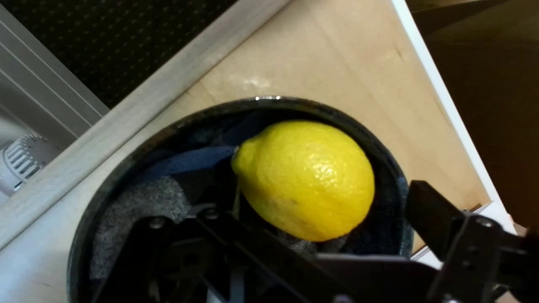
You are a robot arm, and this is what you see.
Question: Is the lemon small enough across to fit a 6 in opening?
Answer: Yes.

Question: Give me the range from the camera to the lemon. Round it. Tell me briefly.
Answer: Estimated at 6 in.

